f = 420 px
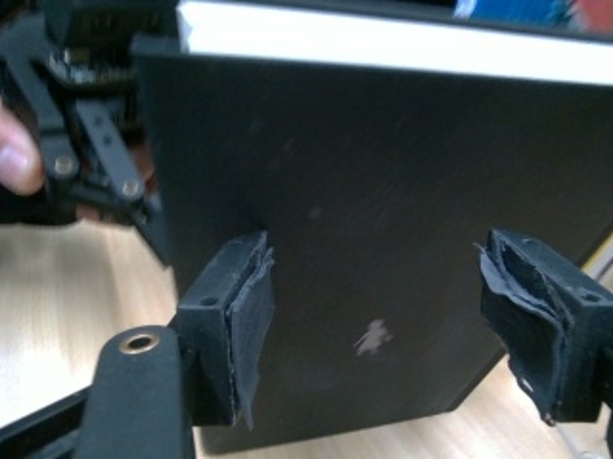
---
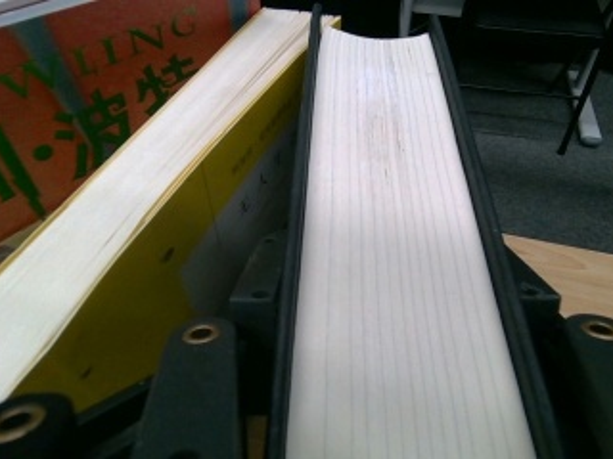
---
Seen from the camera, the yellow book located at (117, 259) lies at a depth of 92 millimeters.
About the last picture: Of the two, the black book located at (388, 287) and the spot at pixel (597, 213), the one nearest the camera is the black book located at (388, 287).
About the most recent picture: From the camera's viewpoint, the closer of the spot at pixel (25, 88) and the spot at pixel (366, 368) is the spot at pixel (366, 368).
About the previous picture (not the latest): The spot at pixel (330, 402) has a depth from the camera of 201 millimeters.
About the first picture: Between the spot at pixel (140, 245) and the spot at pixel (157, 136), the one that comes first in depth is the spot at pixel (157, 136).
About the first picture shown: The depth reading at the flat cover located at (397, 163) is 108 millimeters.
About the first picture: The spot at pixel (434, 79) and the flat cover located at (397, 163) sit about 23 millimeters from each other.
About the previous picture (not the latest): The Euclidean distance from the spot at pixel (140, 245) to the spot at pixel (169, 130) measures 257 millimeters.
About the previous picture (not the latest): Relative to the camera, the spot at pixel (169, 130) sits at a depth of 92 millimeters.
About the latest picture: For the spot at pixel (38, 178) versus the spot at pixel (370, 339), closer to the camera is the spot at pixel (370, 339).
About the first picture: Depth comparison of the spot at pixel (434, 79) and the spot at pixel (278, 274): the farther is the spot at pixel (278, 274).
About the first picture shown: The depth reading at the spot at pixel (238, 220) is 102 millimeters.
